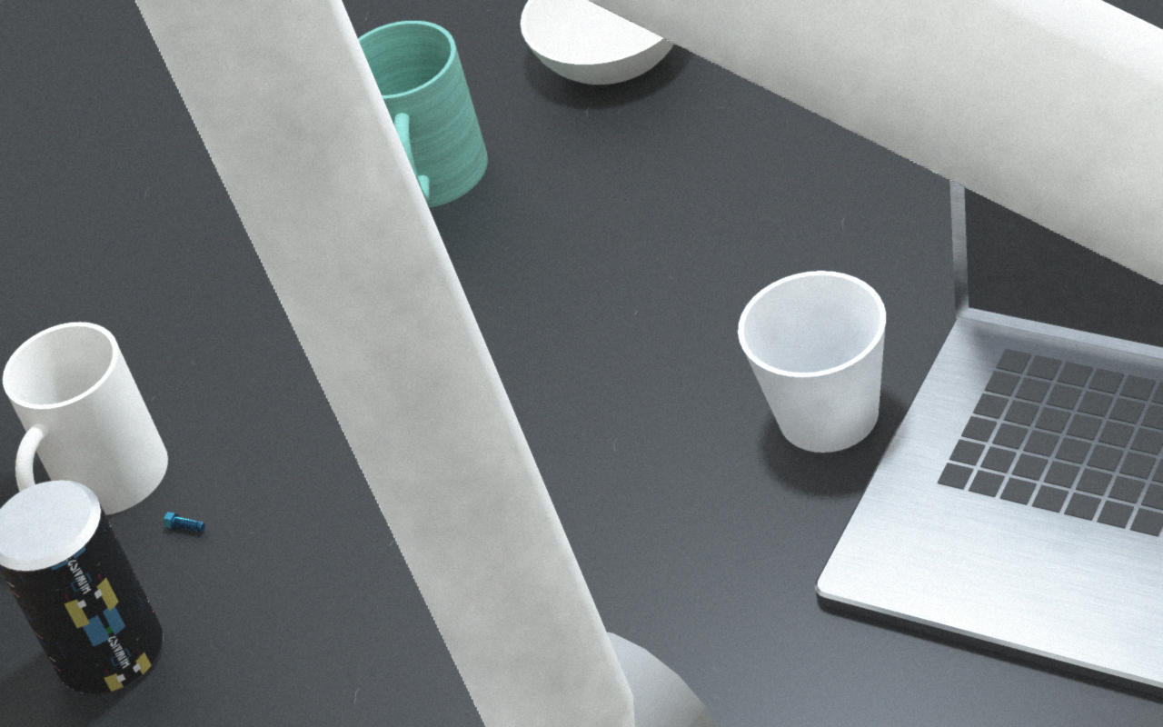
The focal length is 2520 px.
Prompt: distance from camera to the bowl at (590, 42), in meters? Number only.
Response: 1.81

Prompt: 3.8 meters — is the spot at (11, 381) closer than that to the camera?
Response: Yep

Prompt: The spot at (124, 19) or the can at (77, 587): which one is farther away from the camera?
Response: spot at (124, 19)

Prompt: Would you say the cup at (815, 341) lies more than 3.1 meters from where the camera is?
Response: Nope

